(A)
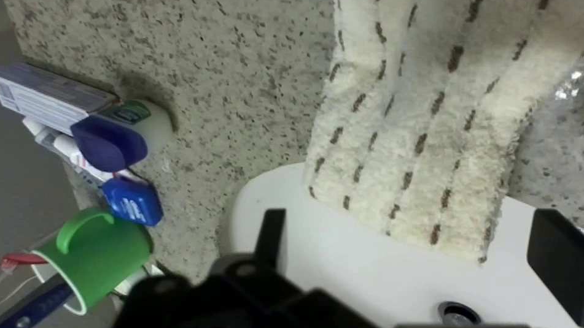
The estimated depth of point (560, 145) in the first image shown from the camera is nineteen centimetres.
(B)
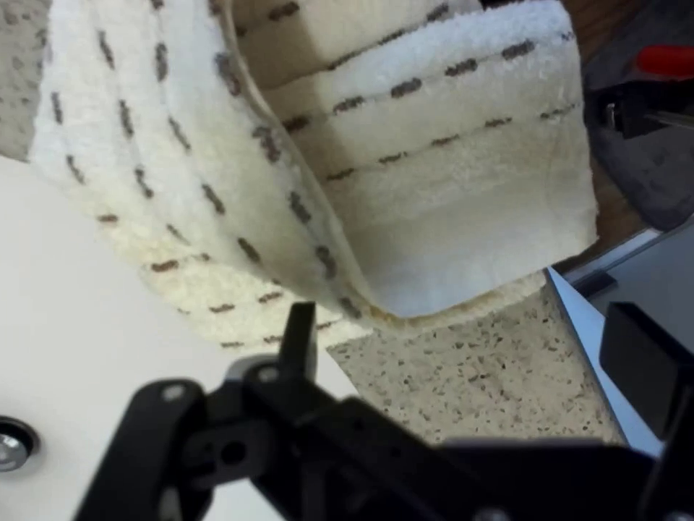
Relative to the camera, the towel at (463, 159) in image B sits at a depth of eighteen centimetres.
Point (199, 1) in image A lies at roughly twenty-eight centimetres from the camera.
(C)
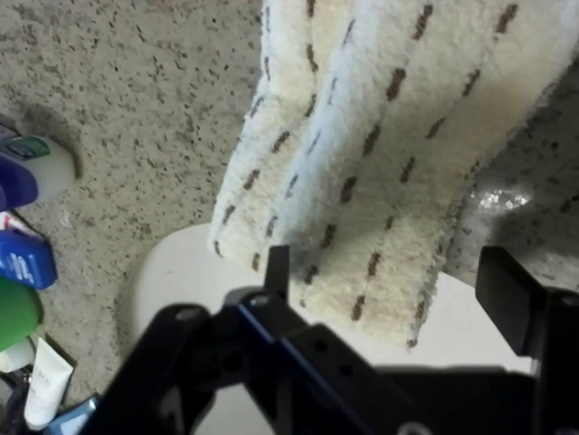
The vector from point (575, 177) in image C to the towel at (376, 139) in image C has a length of seven centimetres.
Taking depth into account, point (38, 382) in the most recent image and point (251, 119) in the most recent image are forty centimetres apart.
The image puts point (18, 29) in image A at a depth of forty-three centimetres.
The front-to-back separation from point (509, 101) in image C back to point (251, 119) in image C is five centimetres.
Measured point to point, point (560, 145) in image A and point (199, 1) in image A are twenty-two centimetres apart.
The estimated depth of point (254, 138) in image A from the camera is thirty-one centimetres.
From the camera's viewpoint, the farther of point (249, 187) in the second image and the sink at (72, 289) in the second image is the sink at (72, 289) in the second image.
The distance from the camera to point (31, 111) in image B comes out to nineteen centimetres.
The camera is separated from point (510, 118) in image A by nineteen centimetres.
